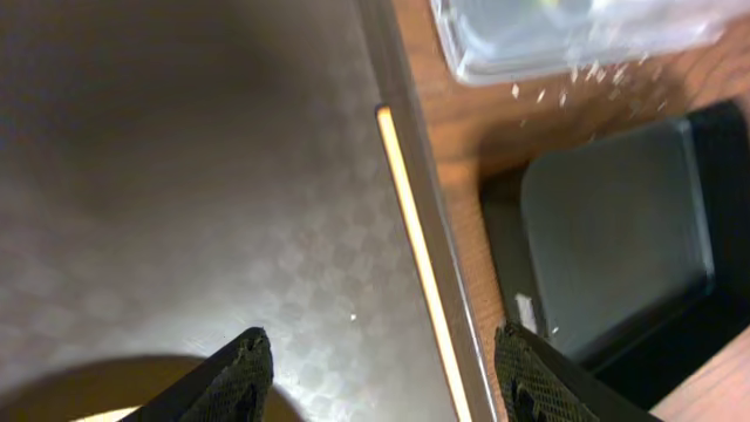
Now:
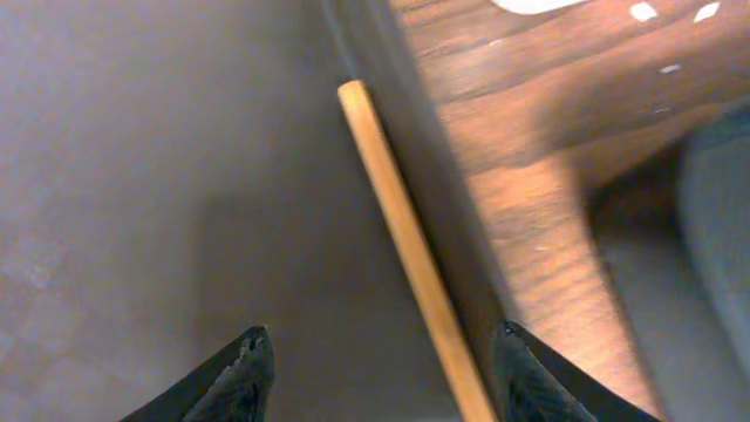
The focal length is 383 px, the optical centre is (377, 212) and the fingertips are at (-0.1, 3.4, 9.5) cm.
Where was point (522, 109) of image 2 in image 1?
[458, 133]
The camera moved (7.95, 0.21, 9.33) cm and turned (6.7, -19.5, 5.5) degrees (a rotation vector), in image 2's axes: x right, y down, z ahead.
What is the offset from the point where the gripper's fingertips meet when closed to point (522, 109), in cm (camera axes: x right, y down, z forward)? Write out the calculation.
In image 1: (458, 133)
Lens distortion: small
Without the rotation = (458, 133) rotated by (-6.7, 19.5, -5.5) degrees = (600, 156)
Shift in x = 600 - 522 = 78 px
Pixels from centre = 600 - 377 = 223 px
Depth = (focal length * move right - pixels from centre * move ahead) / shift = (383 * 7.95 - 223 * 9.33) / 78 = (3044.85 - 2080.59) / 78 = 964.26 / 78 = 12.4 cm
Right of the camera = (x - centre x) * depth / focal length = (522 - 377) * 12.4 / 383 = 4.7 cm
Down from the camera = (y - centre y) * depth / focal length = (109 - 212) * 12.4 / 383 = -3.3 cm
From the fingertips = (right, down, depth) - fingertips = (4.7, -3.3, 12.4) - (-0.1, 3.4, 9.5) = (4.8, -6.7, 2.9) cm
Is that point where the fingertips would close? no
